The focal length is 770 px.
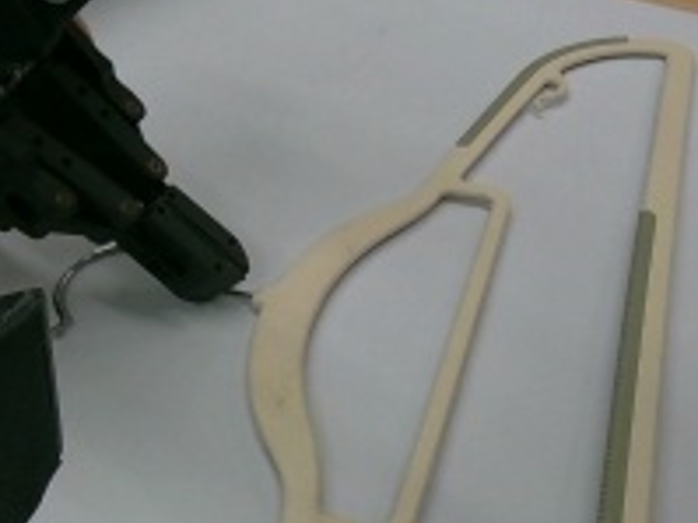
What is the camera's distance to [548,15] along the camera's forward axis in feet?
1.318

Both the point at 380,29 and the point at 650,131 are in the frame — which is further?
the point at 380,29

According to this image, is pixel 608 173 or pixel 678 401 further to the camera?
pixel 608 173

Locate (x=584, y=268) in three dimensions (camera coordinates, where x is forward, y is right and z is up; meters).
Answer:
(0.266, 0.081, -0.002)

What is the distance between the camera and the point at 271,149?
13.20 inches

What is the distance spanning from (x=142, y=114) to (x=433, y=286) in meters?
0.115

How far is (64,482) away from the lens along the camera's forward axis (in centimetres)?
21.9

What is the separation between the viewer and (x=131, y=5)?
0.459 m

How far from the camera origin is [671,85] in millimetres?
339

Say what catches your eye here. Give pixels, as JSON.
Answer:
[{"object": "wire hook", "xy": [85, 261]}, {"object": "hanger", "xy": [647, 363]}]

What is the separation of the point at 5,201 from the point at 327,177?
0.431 feet

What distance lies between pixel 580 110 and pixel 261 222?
0.149m

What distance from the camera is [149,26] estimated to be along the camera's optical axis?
43.6 centimetres

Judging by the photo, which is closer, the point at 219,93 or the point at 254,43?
the point at 219,93

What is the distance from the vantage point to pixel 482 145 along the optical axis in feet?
1.035

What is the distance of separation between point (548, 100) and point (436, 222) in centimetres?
9.3

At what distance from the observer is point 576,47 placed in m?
0.368

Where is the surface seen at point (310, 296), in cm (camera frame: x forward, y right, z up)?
(26.3, -1.3, -1.2)
